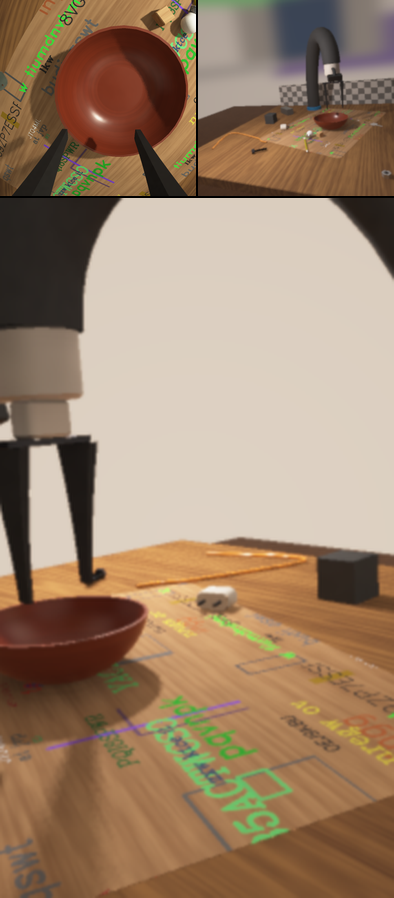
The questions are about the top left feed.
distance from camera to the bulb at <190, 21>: 6.4 in
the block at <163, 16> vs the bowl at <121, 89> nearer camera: the block
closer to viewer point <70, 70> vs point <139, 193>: point <70, 70>
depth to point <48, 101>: 8.7 in
